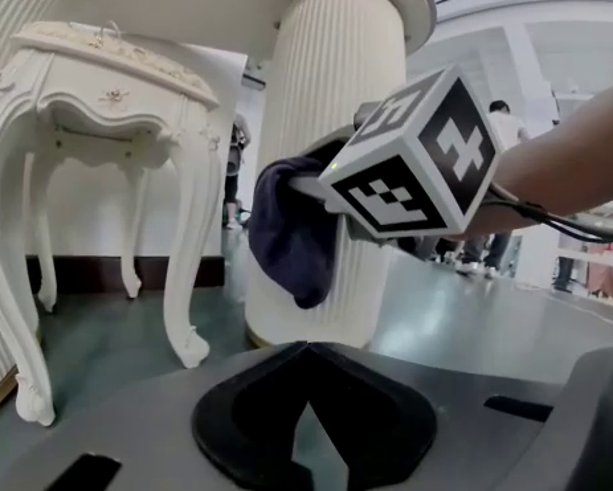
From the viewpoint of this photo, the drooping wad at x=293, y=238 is 23.2 centimeters away.
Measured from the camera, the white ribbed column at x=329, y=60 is 22.9 centimeters away.
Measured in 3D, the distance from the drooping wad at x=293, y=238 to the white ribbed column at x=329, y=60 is 26.8 centimeters.
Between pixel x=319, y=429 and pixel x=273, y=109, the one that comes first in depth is pixel x=319, y=429.
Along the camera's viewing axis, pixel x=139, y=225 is 44.3 centimeters out.
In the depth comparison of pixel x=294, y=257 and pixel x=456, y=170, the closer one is pixel x=456, y=170.
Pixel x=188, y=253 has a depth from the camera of 23.0 centimeters.
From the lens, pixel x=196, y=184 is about 21.5 centimeters away.
